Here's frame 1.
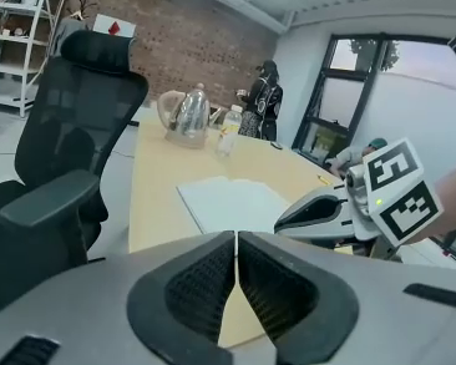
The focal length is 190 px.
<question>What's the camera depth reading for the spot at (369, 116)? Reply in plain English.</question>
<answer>Roughly 207.0 centimeters.</answer>
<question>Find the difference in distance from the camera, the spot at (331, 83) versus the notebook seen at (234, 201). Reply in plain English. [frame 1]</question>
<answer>Depth difference is 209.7 centimeters.</answer>
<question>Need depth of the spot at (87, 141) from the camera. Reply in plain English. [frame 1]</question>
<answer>57.8 centimeters, roughly.</answer>
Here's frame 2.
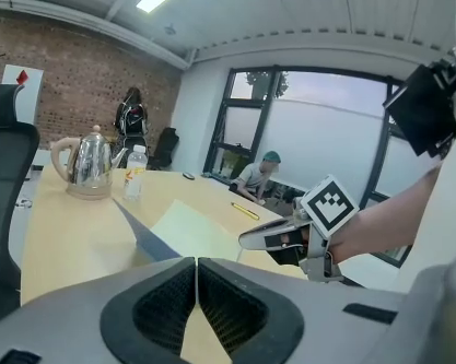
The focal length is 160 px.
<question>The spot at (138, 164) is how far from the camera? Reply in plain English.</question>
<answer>Its depth is about 48.5 centimeters.</answer>
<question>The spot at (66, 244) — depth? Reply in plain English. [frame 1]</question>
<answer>It's about 36.7 centimeters away.</answer>
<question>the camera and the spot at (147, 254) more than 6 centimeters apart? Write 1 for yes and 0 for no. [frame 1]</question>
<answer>1</answer>
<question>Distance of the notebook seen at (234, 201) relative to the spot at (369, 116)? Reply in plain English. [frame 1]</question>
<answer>About 264.8 centimeters.</answer>
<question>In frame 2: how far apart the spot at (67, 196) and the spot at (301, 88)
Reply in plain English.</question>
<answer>It comes to 294.7 centimeters.</answer>
